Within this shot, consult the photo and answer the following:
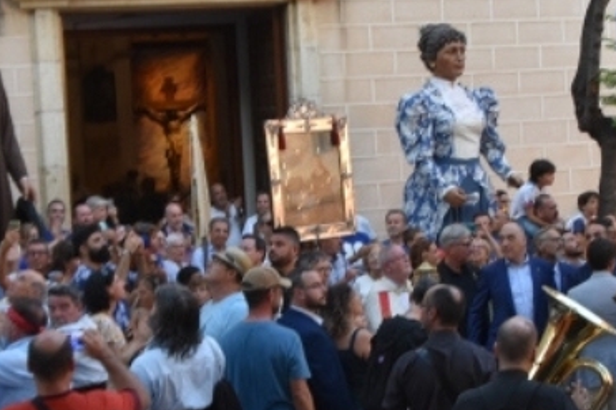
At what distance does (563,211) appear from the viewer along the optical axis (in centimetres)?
2106

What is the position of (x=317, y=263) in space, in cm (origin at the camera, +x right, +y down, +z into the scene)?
(6, 35, 1086)

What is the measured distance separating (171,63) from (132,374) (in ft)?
47.0

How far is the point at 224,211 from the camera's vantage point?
1800 cm

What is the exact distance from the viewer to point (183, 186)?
2240 centimetres

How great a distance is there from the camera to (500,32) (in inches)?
829

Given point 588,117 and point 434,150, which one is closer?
point 434,150

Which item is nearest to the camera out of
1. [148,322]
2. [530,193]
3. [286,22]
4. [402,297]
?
[148,322]

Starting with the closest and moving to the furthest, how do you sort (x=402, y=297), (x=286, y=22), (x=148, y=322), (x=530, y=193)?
(x=148, y=322) < (x=402, y=297) < (x=530, y=193) < (x=286, y=22)

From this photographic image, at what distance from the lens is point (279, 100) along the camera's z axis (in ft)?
67.8

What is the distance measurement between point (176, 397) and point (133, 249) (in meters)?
4.00

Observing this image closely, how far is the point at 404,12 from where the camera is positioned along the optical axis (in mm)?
20538

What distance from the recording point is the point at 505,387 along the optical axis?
24.6 ft

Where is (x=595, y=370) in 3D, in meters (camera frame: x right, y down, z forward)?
(1.44, 0.83, 9.12)

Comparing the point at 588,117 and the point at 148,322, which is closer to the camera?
the point at 148,322

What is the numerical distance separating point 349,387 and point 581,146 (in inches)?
459

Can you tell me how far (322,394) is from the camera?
9845 mm

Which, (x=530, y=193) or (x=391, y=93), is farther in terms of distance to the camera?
(x=391, y=93)

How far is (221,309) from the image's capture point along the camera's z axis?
32.0 feet

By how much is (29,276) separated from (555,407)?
9.06 ft

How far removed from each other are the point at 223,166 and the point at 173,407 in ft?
43.5

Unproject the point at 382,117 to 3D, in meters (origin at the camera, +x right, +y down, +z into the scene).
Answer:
(0.85, -1.00, 20.51)

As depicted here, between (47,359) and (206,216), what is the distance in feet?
30.8
